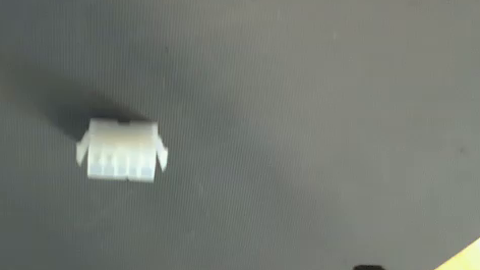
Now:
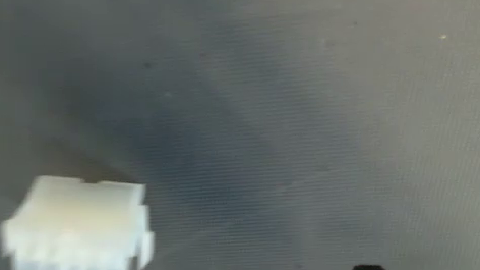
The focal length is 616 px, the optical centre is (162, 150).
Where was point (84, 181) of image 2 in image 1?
[118, 122]
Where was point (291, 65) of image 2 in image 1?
[249, 49]
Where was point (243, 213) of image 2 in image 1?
[217, 142]
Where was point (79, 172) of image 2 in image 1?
[116, 116]
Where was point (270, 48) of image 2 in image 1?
[237, 38]
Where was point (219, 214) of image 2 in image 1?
[202, 143]
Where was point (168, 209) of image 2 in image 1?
[171, 140]
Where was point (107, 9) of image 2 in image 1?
[142, 13]
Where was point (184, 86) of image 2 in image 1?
[185, 60]
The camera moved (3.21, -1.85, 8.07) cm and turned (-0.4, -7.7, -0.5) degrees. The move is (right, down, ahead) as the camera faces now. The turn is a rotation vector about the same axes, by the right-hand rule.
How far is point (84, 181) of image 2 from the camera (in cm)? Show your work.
Same point in image 1: (118, 122)
Lens distortion: small
Corrected for the turn = (118, 122) rotated by (0.4, 7.7, 0.5) degrees = (201, 118)
Disparity in x = 201 - 84 = 117 px
Pixels from centre = 201 - 162 = 39 px
Depth = (focal length × move right - pixels from centre × move ahead) / disparity = (616 × 3.21 - 39 × 8.07) / 117 = (1977.36 - 314.73) / 117 = 1662.63 / 117 = 14.2 cm
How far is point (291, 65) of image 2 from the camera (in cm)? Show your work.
Same point in image 1: (249, 49)
Lens distortion: small
Corrected for the turn = (249, 49) rotated by (0.4, 7.7, 0.5) degrees = (337, 43)
Disparity in x = 337 - 291 = 46 px
Pixels from centre = 337 - 162 = 175 px
Depth = (focal length × move right - pixels from centre × move ahead) / disparity = (616 × 3.21 - 175 × 8.07) / 46 = (1977.36 - 1412.25) / 46 = 565.11 / 46 = 12.3 cm
